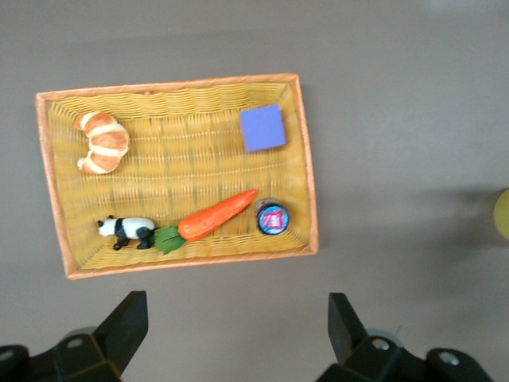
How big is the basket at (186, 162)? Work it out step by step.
Actual span ~ 39.2 cm
Edges: (49, 186), (310, 159)
Apparent span = sqrt((310 - 49)**2 + (186 - 159)**2) = 262 px
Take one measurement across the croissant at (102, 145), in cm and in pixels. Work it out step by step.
Actual span ~ 9.5 cm
Edges: (100, 111), (104, 173)
Apparent span = sqrt((104 - 100)**2 + (173 - 111)**2) = 62 px
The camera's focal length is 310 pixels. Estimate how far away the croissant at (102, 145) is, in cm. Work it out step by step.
Depth = focal length * actual span / apparent span = 310 * 9.5 / 62 = 47.5 cm
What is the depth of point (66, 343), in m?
0.105
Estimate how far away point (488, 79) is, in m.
0.553
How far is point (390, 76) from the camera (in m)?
0.541
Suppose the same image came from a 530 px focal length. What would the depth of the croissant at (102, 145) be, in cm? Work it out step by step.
Depth = focal length * actual span / apparent span = 530 * 9.5 / 62 = 81.2 cm
